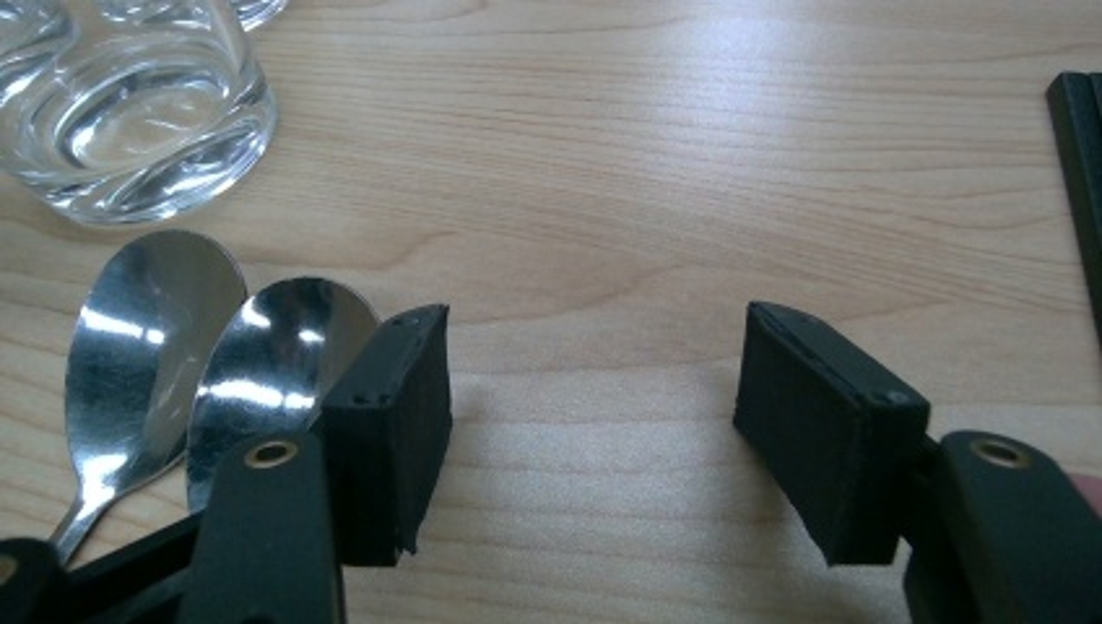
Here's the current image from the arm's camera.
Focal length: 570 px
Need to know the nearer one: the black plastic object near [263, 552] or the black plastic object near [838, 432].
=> black plastic object near [263, 552]
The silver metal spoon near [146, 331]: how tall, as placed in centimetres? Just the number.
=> 2.1
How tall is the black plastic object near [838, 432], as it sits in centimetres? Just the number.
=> 3.2
